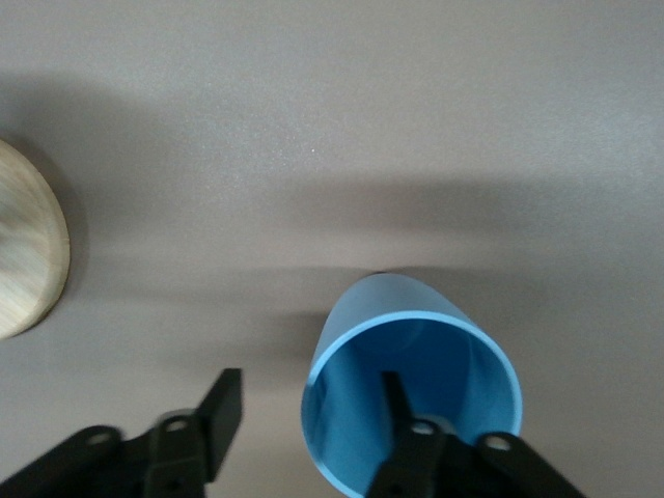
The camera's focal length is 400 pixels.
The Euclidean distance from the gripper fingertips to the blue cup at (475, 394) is 73mm.
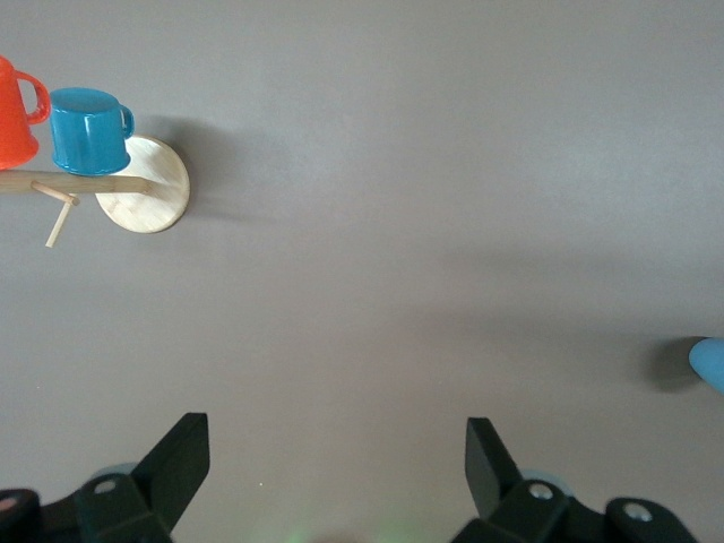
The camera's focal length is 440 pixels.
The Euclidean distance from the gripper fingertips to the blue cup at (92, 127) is 443mm.
